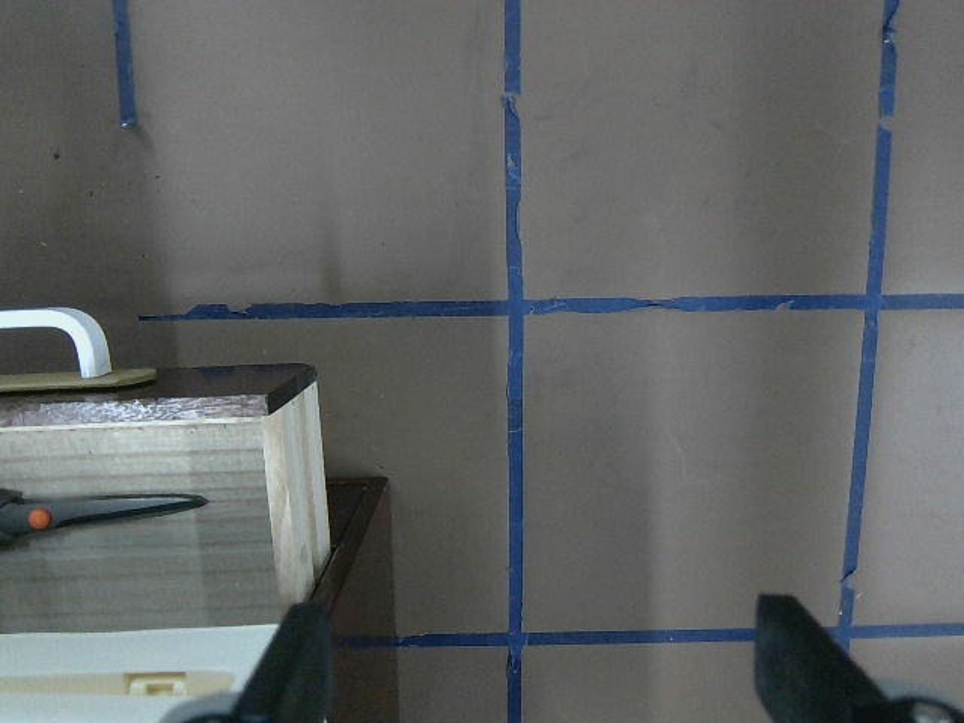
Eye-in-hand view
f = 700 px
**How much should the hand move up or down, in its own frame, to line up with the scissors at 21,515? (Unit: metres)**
0.031 metres down

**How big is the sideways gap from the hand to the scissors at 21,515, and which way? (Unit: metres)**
0.226 metres to the left

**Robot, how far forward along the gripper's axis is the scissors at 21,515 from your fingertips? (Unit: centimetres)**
Approx. 15.8 centimetres

